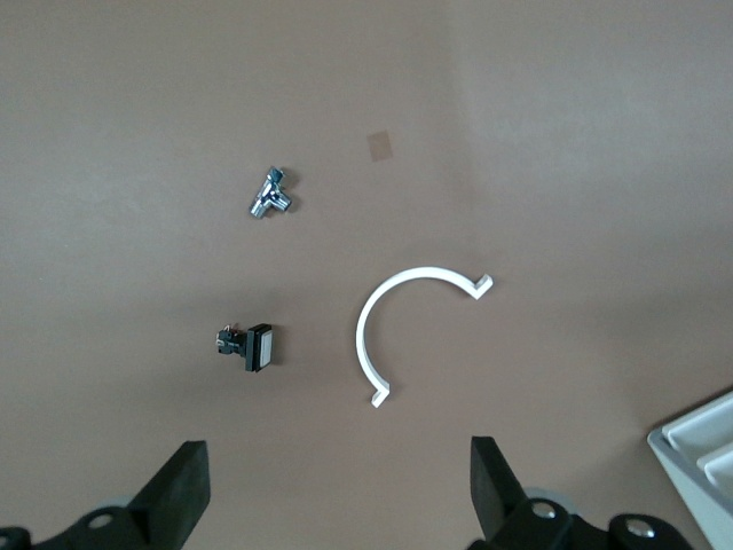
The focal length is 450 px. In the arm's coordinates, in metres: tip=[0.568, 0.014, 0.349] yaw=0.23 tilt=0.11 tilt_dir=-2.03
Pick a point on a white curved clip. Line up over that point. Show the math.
White curved clip: pixel (477, 289)
Going straight down, the gripper lands at: (381, 283)
Gap right in the picture ~ 0.104 m
Gap up in the picture ~ -0.006 m
Picture right, in the arm's axes = (cos(yaw), sin(yaw)) = (cos(0.23), sin(0.23)) = (0.974, 0.228)
Picture up, in the arm's axes = (-sin(yaw), cos(yaw)) = (-0.228, 0.974)
Move = gap right * picture right + gap up * picture up = 0.104 * (0.974, 0.228) + (-0.006) * (-0.228, 0.974) = (0.103, 0.018) m
Goal = tip + move = (0.568, 0.014) + (0.103, 0.018) = (0.671, 0.032) m
Distance to move = sqrt(0.103**2 + 0.018**2) = 0.105 m
Already lined up (within 0.02 m)? 0.105 >= 0.02, so no
